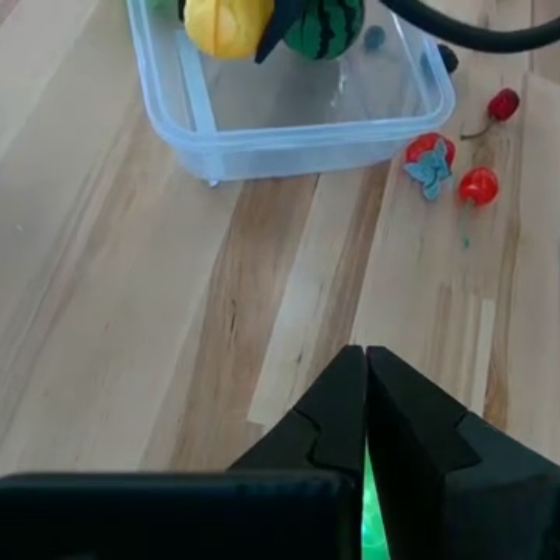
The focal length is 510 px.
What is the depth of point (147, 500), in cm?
3.4
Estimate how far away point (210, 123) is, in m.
0.301
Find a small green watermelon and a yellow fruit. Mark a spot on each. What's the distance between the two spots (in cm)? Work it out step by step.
Small green watermelon: at (321, 36), depth ~ 31.3 cm
Yellow fruit: at (241, 24), depth ~ 28.6 cm
Difference in the image plane ~ 4.5 cm
Depth difference = 31.3 - 28.6 = 2.7 cm
Distance = sqrt(difference in the image plane**2 + depth difference**2) = sqrt(4.5**2 + 2.7**2) = 5.2 cm
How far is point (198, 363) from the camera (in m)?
0.266
